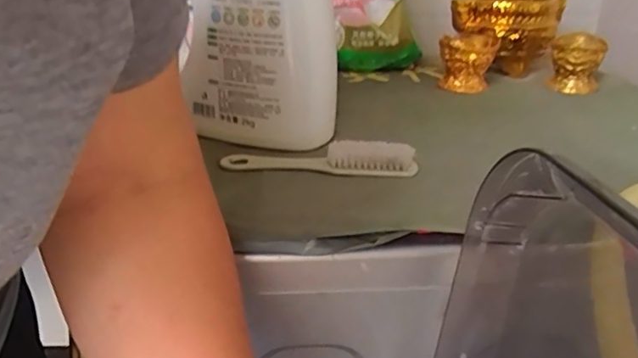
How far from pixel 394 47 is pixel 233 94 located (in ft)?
1.118

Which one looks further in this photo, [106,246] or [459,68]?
[459,68]

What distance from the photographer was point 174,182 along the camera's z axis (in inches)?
10.57

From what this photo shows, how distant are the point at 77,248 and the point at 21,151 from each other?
4.24 inches

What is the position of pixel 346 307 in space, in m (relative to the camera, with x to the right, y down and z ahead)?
(0.018, 0.084, 0.345)

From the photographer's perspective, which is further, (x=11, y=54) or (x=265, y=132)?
(x=265, y=132)

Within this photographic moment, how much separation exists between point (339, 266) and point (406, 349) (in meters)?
0.085

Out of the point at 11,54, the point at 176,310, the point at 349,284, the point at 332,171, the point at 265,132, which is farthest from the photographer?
the point at 265,132

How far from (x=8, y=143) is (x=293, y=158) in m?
0.296

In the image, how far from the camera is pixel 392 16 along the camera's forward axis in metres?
0.752

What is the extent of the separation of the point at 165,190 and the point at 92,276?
0.176 feet

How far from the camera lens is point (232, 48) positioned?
1.512ft

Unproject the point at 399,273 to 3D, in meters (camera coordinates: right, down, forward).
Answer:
(0.050, 0.059, 0.331)

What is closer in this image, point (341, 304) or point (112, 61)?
point (112, 61)

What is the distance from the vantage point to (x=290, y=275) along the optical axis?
0.332m

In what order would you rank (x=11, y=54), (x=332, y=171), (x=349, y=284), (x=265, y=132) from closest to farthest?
(x=11, y=54) → (x=349, y=284) → (x=332, y=171) → (x=265, y=132)

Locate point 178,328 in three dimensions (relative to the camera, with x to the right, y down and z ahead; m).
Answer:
(-0.068, 0.072, 0.256)

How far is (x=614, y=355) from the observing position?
0.798 feet

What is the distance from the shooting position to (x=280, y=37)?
449 millimetres

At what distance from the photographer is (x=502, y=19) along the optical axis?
27.00 inches

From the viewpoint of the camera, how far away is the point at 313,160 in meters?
0.443

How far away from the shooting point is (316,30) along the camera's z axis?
1.487ft

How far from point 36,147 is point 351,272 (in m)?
0.208
